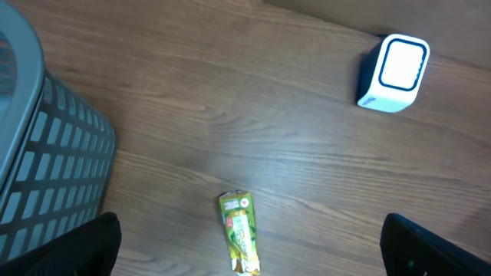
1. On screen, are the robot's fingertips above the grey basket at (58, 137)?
No.
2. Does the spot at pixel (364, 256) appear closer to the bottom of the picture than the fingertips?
Yes.
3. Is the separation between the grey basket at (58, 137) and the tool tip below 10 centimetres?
no
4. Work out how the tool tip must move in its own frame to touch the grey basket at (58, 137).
The fingertips will meet the grey basket at (58, 137) after a gripper-frame move of 19.2 centimetres left, 3.7 centimetres down and 15.6 centimetres forward.
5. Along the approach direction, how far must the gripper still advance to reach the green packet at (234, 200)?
Approximately 25.8 centimetres.
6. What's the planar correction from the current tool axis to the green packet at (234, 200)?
To line the gripper up with the green packet at (234, 200) in its own frame, it should move 2.1 centimetres left and 20.4 centimetres down.
